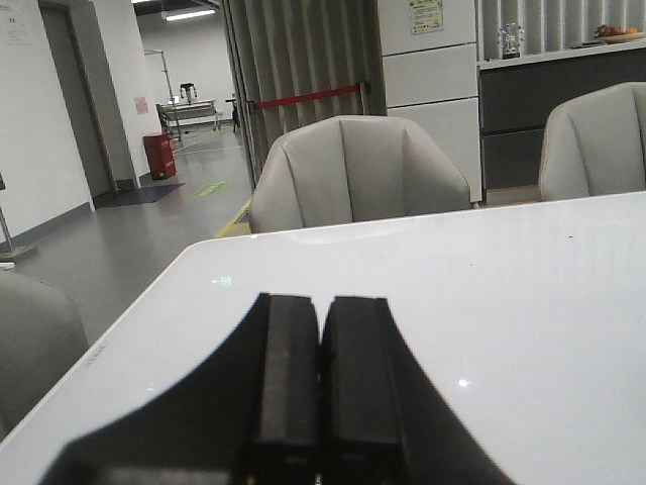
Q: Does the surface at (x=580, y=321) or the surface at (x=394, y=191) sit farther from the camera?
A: The surface at (x=394, y=191)
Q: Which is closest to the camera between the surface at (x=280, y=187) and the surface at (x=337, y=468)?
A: The surface at (x=337, y=468)
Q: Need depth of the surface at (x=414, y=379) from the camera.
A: Around 8.7 centimeters
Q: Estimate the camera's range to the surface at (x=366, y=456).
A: Around 7.2 centimeters
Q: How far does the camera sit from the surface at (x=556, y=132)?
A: Around 105.6 centimeters
